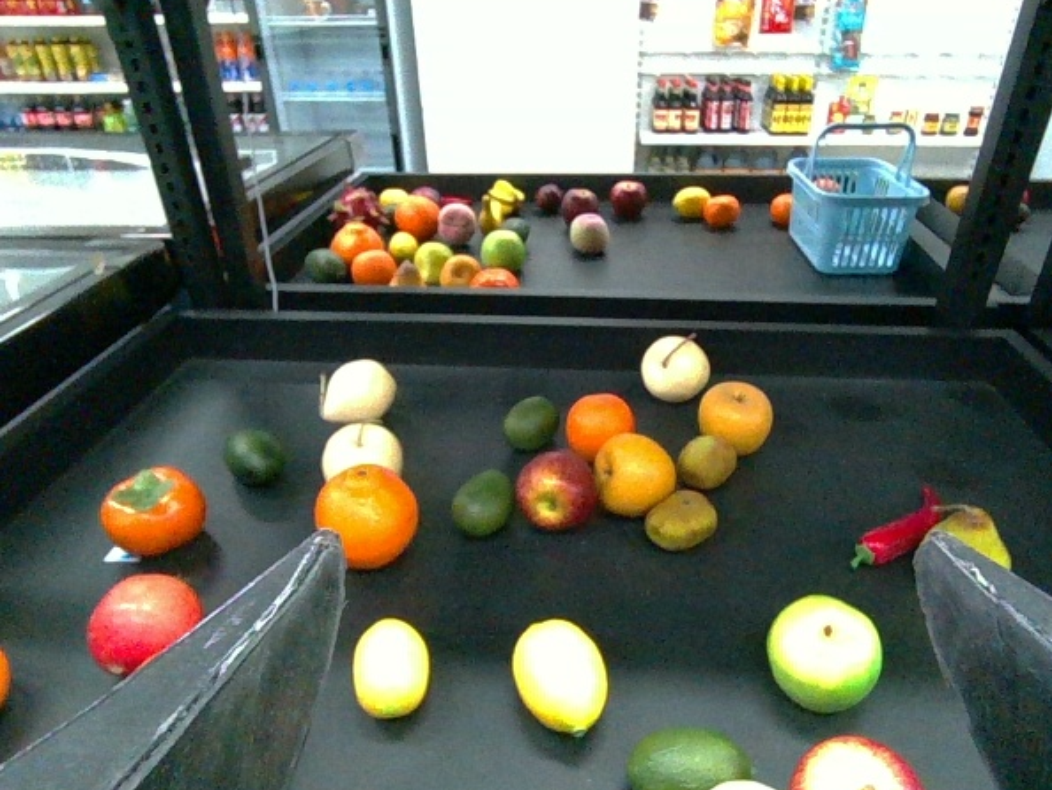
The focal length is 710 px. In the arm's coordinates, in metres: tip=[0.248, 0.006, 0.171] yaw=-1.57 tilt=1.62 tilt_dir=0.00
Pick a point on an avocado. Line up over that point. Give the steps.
Avocado: at (688, 767)
Going straight down, the gripper lands: below the image
Gap right in the image ≈ 0.061 m
Gap up in the image ≈ 0.222 m
Image right, in the arm's axes = (cos(yaw), sin(yaw)) = (cos(-1.57), sin(-1.57)) = (0.001, -1.000)
Image up, in the arm's axes = (-sin(yaw), cos(yaw)) = (1.000, 0.001)
Move = gap right × image right + gap up × image up = 0.061 × (0.001, -1.000) + 0.222 × (1.000, 0.001) = (0.222, -0.061) m
Goal = tip + move = (0.248, 0.006) + (0.222, -0.061) = (0.470, -0.055) m
Length of the move = √(0.222² + (-0.061)²) = 0.230 m
Lined up to begin with (within 0.02 m)? 0.230 ≥ 0.02, so no
